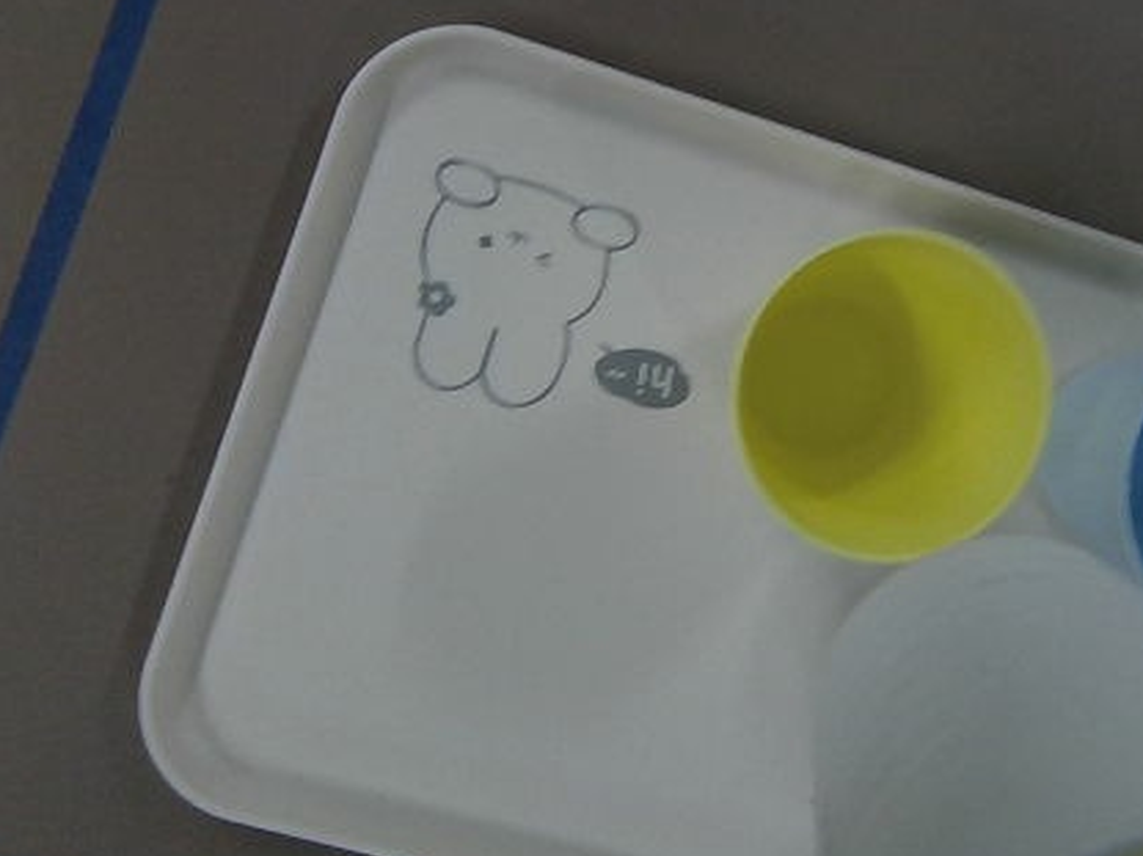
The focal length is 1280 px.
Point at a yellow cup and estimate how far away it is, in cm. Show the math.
Location: (893, 364)
Edges: (743, 454), (1043, 334)
Size in the image = sqrt((1043 - 743)^2 + (454 - 334)^2) = 323 px
True size ≈ 8.8 cm
Distance from the camera = focal length * true size / size in the image = 1280 * 8.8 / 323 = 34.9 cm
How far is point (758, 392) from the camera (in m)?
0.361
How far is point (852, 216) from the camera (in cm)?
36.7
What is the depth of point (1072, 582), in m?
0.178
